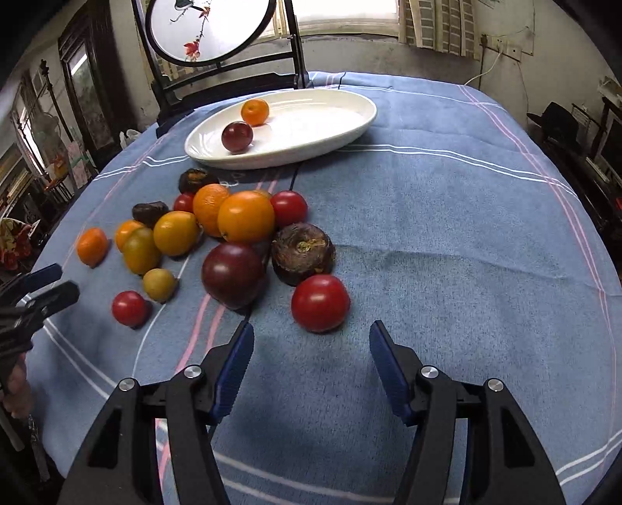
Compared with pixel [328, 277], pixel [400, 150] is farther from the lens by 10.5 cm.
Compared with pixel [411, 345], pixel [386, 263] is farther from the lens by 3.4 cm.
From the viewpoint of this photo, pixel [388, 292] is 14.1 cm away.
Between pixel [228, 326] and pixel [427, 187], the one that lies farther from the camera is pixel [427, 187].
